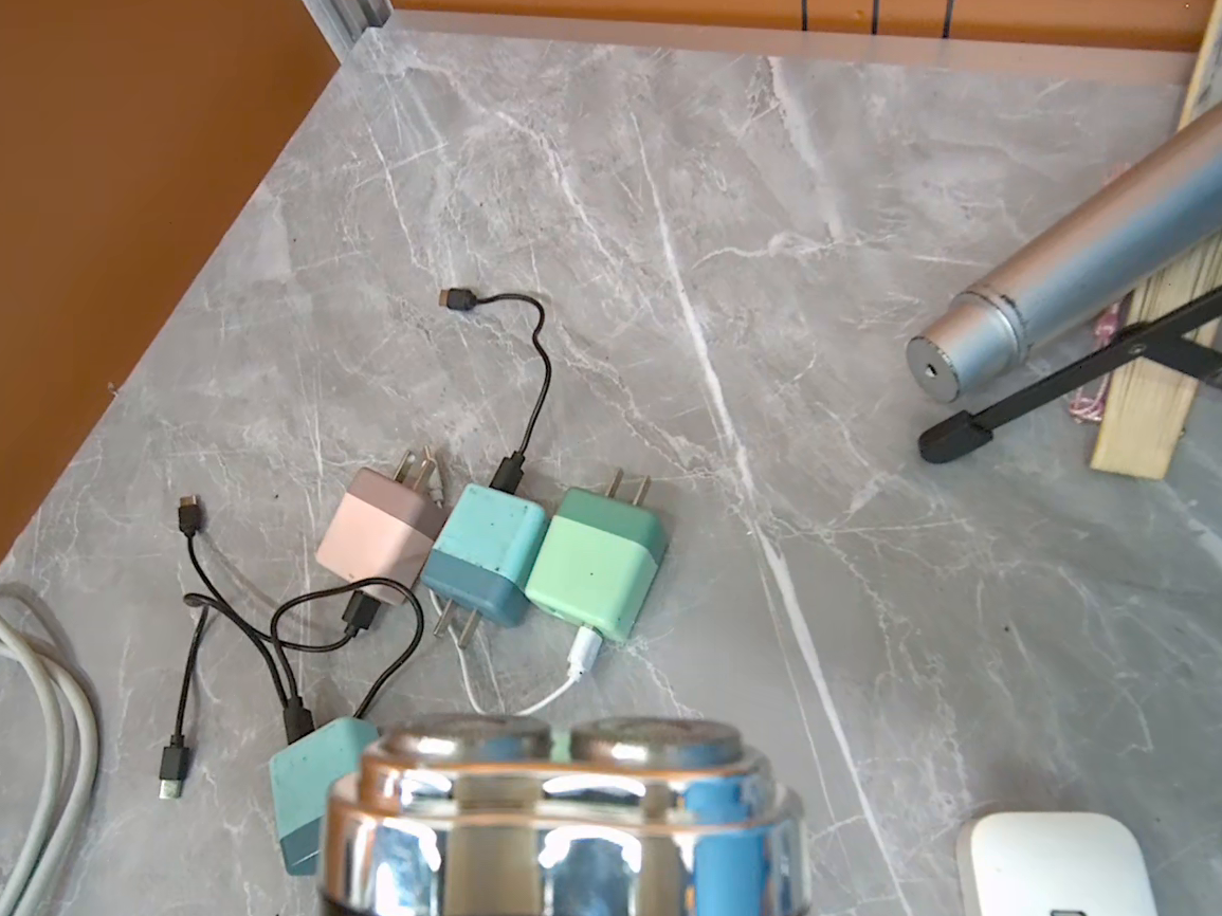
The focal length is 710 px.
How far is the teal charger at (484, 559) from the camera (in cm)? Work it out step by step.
Physical size ≈ 4.6 cm
Edges: (467, 608), (509, 494)
Apparent size = √((509 − 467)² + (608 − 494)²) = 121 px
Distance = focal length × physical size ÷ apparent size = 710 × 4.6 ÷ 121 = 27.0 cm
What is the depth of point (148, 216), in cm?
46.8
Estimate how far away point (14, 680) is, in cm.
38.9
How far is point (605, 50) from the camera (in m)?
0.41
